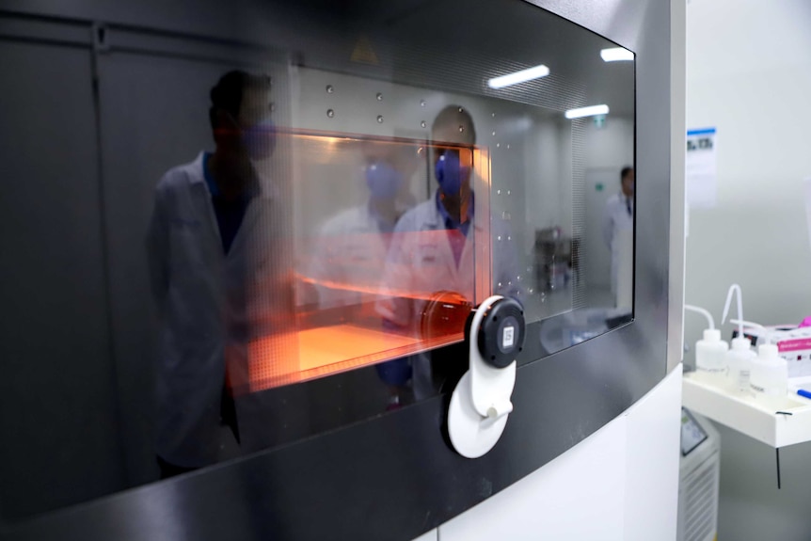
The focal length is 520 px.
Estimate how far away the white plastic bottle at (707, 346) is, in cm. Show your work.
Edge pixels: (702, 308), (715, 376)
Real size ≈ 17.3 cm
Size in the image = sqrt((715 - 702)^2 + (376 - 308)^2) = 69 px
Distance = focal length * real size / size in the image = 520 * 17.3 / 69 = 130.4 cm
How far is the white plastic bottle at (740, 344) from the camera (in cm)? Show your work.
Edge pixels: (733, 283), (744, 394)
Real size ≈ 25.7 cm
Size in the image = sqrt((744 - 733)^2 + (394 - 283)^2) = 112 px
Distance = focal length * real size / size in the image = 520 * 25.7 / 112 = 119.3 cm
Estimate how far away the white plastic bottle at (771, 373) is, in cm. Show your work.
Edge pixels: (770, 343), (770, 407)
Real size ≈ 13.7 cm
Size in the image = 407 - 343 = 64 px
Distance = focal length * real size / size in the image = 520 * 13.7 / 64 = 111.3 cm
